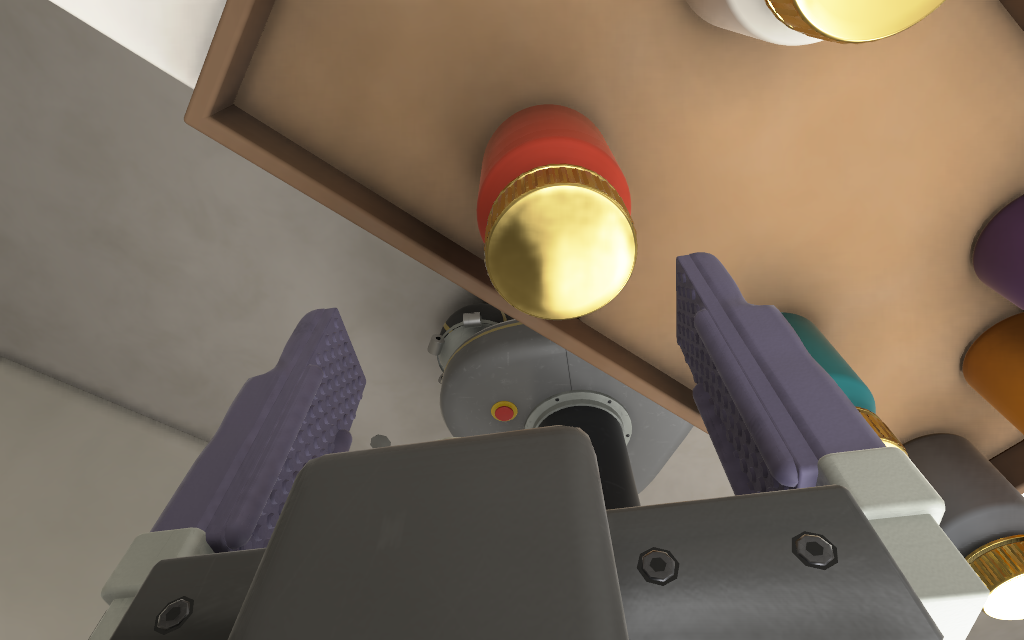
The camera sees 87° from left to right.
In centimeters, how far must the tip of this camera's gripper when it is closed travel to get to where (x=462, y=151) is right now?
11.1

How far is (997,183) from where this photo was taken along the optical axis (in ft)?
0.810

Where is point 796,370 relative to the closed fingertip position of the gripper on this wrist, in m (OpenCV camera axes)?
(0.053, 0.009, -0.057)

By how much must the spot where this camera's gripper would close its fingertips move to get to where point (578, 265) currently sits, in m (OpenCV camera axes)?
(0.021, -0.018, 0.012)

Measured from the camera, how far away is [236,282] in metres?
1.124

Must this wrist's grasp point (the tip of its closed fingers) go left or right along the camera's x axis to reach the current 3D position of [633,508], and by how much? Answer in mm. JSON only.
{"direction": "right", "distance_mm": 16}

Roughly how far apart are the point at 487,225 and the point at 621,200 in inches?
1.70

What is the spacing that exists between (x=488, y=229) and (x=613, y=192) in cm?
4.1

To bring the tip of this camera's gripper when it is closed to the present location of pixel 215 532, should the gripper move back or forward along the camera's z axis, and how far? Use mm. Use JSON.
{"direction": "back", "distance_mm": 65}

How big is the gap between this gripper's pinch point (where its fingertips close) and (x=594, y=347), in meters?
0.121

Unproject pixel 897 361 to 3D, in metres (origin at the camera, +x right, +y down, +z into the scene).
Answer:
(0.214, 0.023, 0.302)

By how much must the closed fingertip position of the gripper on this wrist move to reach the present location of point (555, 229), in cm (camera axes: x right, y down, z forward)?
(1.4, -2.8, 0.5)

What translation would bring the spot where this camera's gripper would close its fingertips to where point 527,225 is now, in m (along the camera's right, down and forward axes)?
(0.005, -0.029, 0.004)

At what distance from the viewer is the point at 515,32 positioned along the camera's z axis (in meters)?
0.213

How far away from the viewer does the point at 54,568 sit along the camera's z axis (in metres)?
1.017

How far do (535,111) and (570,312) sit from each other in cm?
8.8

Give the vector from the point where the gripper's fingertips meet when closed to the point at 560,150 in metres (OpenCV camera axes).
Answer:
(0.016, -0.056, 0.020)

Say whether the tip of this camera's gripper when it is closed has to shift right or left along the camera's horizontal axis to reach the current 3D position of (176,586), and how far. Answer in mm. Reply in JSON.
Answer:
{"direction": "left", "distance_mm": 44}

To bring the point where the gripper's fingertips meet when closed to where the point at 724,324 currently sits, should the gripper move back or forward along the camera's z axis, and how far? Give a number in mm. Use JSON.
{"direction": "back", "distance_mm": 41}

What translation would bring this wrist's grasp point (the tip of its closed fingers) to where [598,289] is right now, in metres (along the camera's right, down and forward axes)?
(0.028, -0.011, 0.017)
